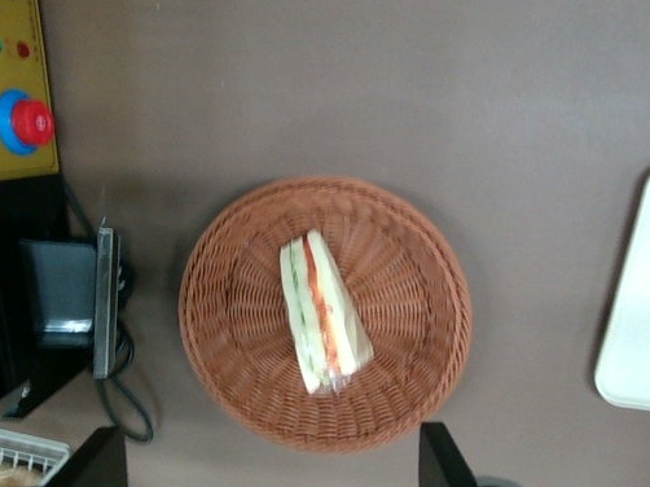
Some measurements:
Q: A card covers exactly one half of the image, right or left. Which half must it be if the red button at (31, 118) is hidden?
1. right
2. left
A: 2.
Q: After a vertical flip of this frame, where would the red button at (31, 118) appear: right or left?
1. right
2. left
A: 2.
